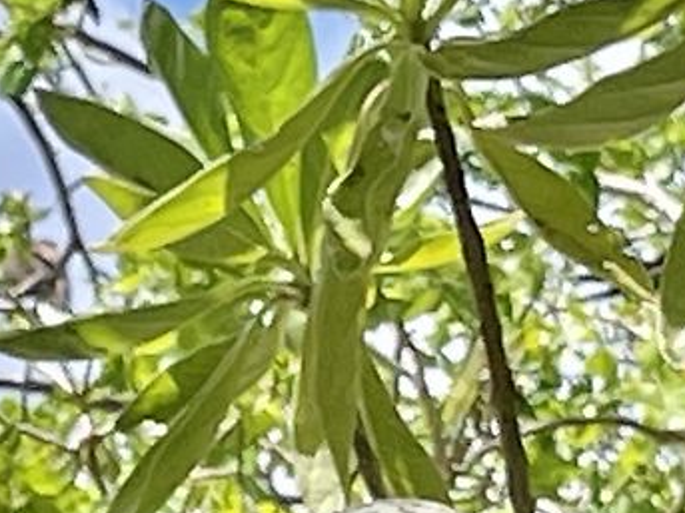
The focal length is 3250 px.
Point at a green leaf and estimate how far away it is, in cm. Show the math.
Pixel: (354, 262)
Endpoints: (310, 450), (406, 54)
Apparent size = sqrt((406 - 310)**2 + (450 - 54)**2) = 407 px
Real size ~ 12.2 cm
Depth = focal length * real size / apparent size = 3250 * 12.2 / 407 = 97.4 cm
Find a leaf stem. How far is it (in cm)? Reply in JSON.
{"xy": [494, 354], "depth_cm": 95.9}
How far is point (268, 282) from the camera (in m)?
1.061
